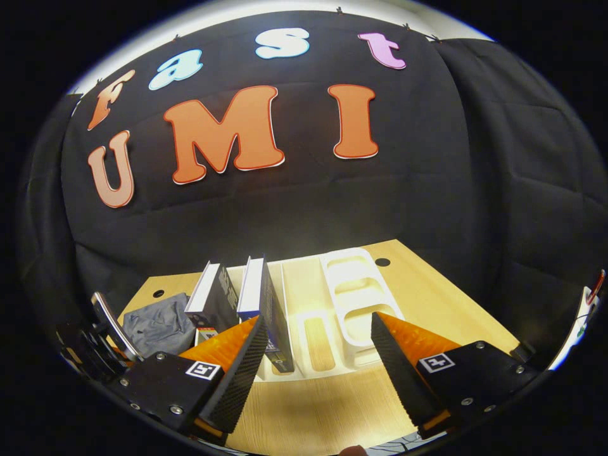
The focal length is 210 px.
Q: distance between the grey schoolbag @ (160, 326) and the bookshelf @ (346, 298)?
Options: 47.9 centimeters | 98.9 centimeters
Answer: 47.9 centimeters
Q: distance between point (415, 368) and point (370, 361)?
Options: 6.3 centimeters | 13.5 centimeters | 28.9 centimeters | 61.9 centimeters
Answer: 28.9 centimeters
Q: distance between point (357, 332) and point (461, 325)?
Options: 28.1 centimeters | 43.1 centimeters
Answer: 28.1 centimeters
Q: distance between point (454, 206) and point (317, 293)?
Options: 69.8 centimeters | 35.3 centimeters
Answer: 69.8 centimeters
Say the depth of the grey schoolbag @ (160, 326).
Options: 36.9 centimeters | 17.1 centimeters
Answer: 36.9 centimeters
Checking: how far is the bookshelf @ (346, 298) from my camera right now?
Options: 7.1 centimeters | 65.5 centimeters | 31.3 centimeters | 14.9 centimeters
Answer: 31.3 centimeters
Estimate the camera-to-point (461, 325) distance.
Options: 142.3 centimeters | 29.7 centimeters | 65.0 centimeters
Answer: 29.7 centimeters
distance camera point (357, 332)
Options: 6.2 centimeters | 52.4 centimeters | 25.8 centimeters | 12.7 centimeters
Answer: 25.8 centimeters
